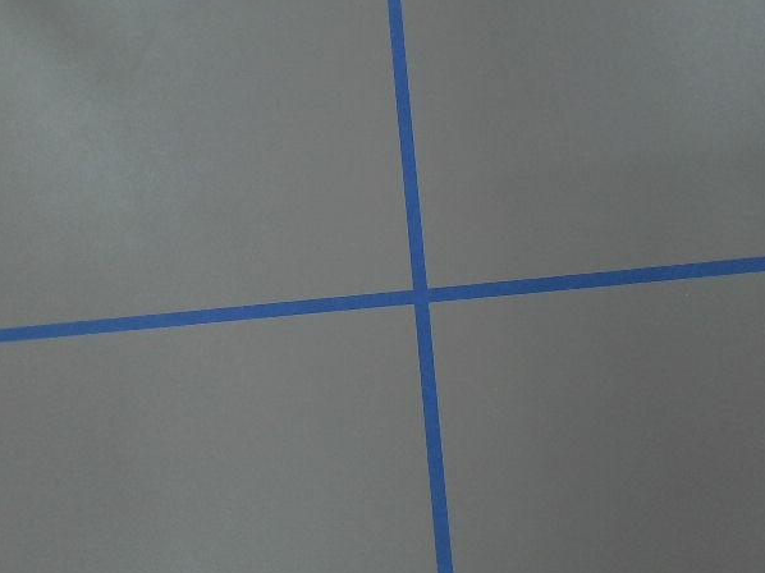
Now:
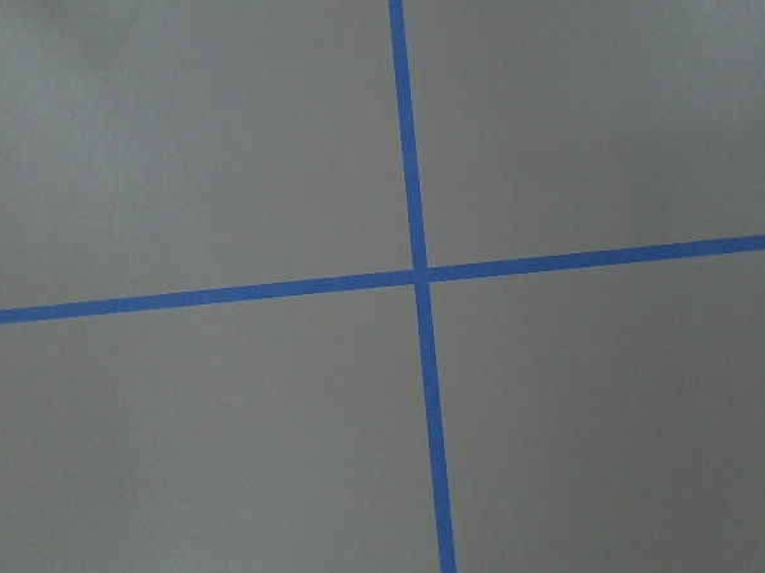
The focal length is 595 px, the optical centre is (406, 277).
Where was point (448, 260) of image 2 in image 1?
[447, 281]
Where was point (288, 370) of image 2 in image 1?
[292, 387]
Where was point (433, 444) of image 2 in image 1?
[431, 460]
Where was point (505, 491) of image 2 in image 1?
[502, 507]
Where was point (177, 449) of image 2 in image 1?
[183, 464]
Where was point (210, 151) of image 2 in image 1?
[218, 175]
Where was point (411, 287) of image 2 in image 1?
[411, 307]
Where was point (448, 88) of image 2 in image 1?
[447, 116]
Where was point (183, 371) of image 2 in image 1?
[190, 388]
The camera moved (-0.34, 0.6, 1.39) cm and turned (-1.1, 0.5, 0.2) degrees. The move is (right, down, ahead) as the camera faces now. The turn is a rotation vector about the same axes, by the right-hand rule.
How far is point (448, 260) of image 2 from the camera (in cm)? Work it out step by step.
Same point in image 1: (447, 281)
Lens distortion: small
Without the rotation = (447, 281) rotated by (1.1, -0.5, -0.2) degrees = (442, 269)
Shift in y = 269 − 260 = 9 px, too small to triangulate
Depth ≈ 40.2 cm
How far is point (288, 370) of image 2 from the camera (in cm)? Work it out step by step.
Same point in image 1: (292, 387)
Lens distortion: small
Without the rotation = (292, 387) rotated by (1.1, -0.5, -0.2) degrees = (287, 376)
Shift in y = 376 − 370 = 6 px, too small to triangulate
Depth ≈ 40.1 cm
